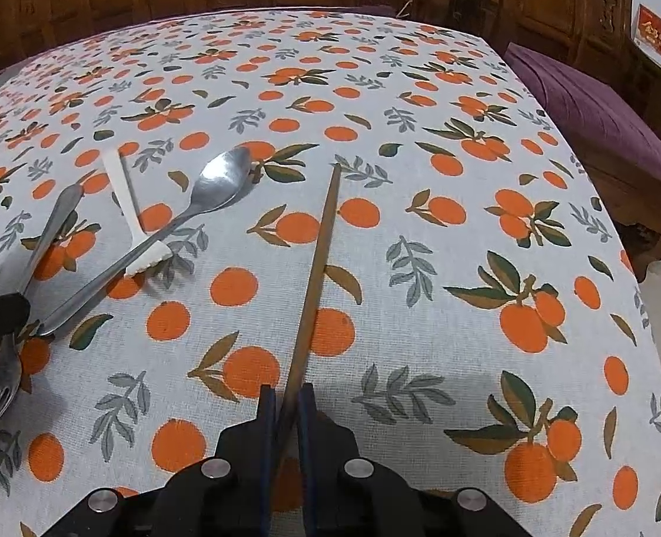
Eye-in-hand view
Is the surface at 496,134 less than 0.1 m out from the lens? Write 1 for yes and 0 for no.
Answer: 0
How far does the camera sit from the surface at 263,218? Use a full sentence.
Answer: From the lens, the surface at 263,218 is about 0.179 m away.
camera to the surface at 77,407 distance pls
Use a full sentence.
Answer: Along the camera's viewing axis, the surface at 77,407 is 0.113 m out.
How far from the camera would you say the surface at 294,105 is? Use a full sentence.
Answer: The surface at 294,105 sits 0.255 m from the camera.
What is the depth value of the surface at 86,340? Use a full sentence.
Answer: Along the camera's viewing axis, the surface at 86,340 is 0.132 m out.
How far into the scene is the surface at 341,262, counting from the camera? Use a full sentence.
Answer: The surface at 341,262 sits 0.164 m from the camera.
